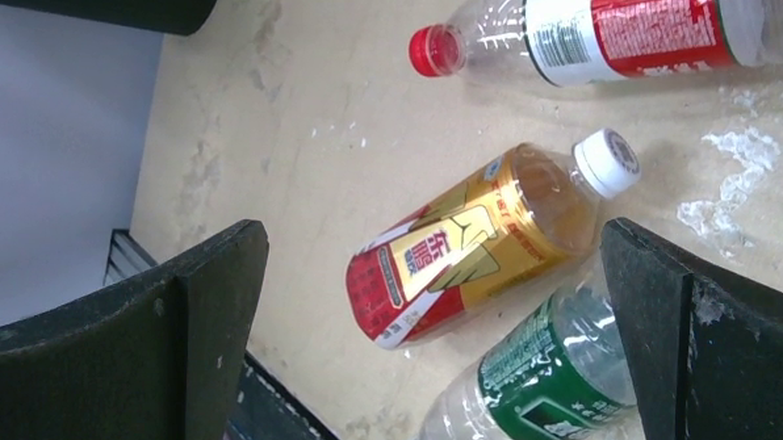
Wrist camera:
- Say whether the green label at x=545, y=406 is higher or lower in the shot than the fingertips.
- In the shot, the green label at x=545, y=406 appears lower than the fingertips.
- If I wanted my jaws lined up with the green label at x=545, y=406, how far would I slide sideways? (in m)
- Lining my fingers up with the green label at x=545, y=406 takes a sideways move of 0.049 m to the right.
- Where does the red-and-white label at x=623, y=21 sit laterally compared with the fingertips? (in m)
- With respect to the gripper tips, the lateral displacement of the red-and-white label at x=623, y=21 is 0.081 m to the right.
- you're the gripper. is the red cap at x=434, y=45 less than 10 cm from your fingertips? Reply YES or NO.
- NO.
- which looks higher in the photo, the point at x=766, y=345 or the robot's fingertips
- In the photo, the robot's fingertips appear higher than the point at x=766, y=345.
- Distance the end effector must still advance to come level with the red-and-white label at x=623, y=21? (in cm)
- The approach depth from the fingertips to the red-and-white label at x=623, y=21 is about 11.9 cm.
